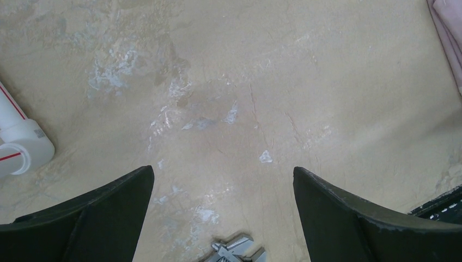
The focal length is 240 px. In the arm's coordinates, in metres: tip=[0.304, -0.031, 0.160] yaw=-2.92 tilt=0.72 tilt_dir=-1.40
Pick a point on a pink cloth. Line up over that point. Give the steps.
Pink cloth: pixel (449, 22)
Going straight down, the gripper lands at: (221, 136)
Gap right in the image ≈ 0.288 m
Gap up in the image ≈ 0.148 m
Image right, in the arm's axes = (cos(yaw), sin(yaw)) = (cos(-2.92), sin(-2.92)) = (-0.976, -0.220)
Image up, in the arm's axes = (-sin(yaw), cos(yaw)) = (0.220, -0.976)
Move = gap right * image right + gap up * image up = 0.288 * (-0.976, -0.220) + 0.148 * (0.220, -0.976) = (-0.249, -0.208) m
Target = tip + move = (0.304, -0.031) + (-0.249, -0.208) = (0.055, -0.239) m
Distance to move = sqrt((-0.249)^2 + (-0.208)^2) = 0.324 m
Lined up before moving (within 0.02 m)? 0.324 >= 0.02, so no
